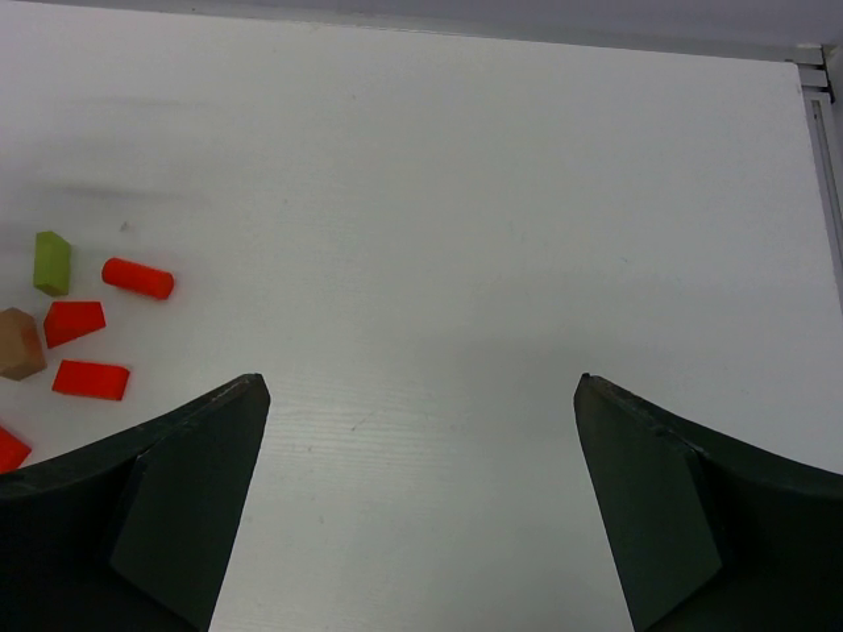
what depth is the red wedge-like block at (x=71, y=319) at
=> 41.2 centimetres
How much approach distance remains between the fingertips and the tan block at (x=21, y=354)?
=> 15.0 centimetres
How far do I shift left or right to line up with the red wedge-like block at (x=71, y=319)?
=> Left 27.8 centimetres
After going 30 centimetres forward, am I still short of the red cylinder?
=> No
Tell me which way, left or right, the TCP should go for the tan block at (x=21, y=354).
=> Left
Would lining up on the red cylinder mean heading right?
=> No
